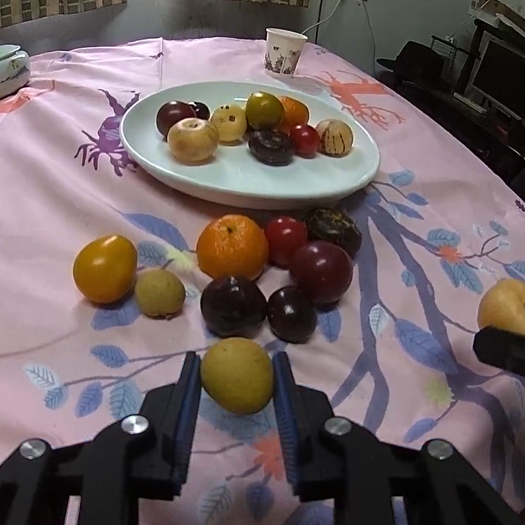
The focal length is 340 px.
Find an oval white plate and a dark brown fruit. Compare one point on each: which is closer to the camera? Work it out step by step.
Oval white plate: at (233, 178), depth ≈ 28.8 cm
Dark brown fruit: at (332, 226), depth ≈ 23.3 cm
Comparison: 23.3 < 28.8
Closer: dark brown fruit
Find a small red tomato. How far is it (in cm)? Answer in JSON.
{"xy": [285, 233], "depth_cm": 22.0}
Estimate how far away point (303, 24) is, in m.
1.035
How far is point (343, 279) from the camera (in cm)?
19.5
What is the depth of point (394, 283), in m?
0.233
